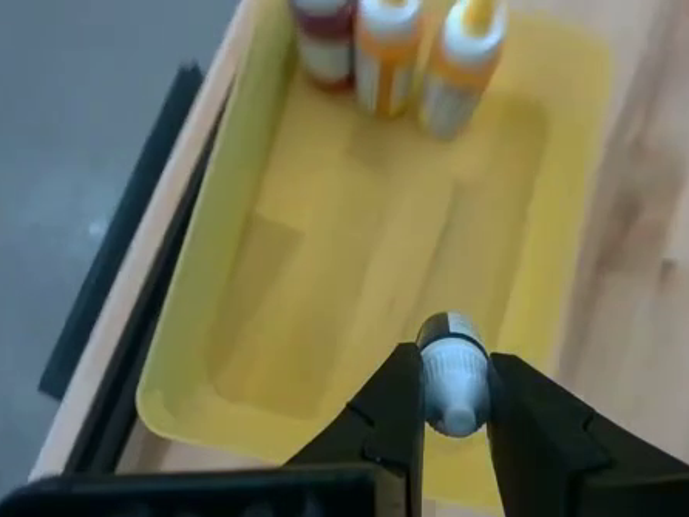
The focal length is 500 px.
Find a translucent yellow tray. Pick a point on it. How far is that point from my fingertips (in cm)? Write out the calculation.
Where the fingertips would meet: at (461, 370), depth ~ 11.0 cm
Translucent yellow tray: at (371, 226), depth ~ 31.2 cm
Forward = object depth - fingertip depth = 31.2 - 11.0 = 20.2 cm
Right of the fingertips ~ -3.7 cm
Down from the fingertips ~ -5.4 cm
Total distance = sqrt(forward**2 + right**2 + down**2) = sqrt(20.2**2 + (-3.7)**2 + (-5.4)**2) = 21.2 cm
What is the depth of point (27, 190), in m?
1.09
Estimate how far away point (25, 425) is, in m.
1.06
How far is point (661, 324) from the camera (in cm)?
32.6
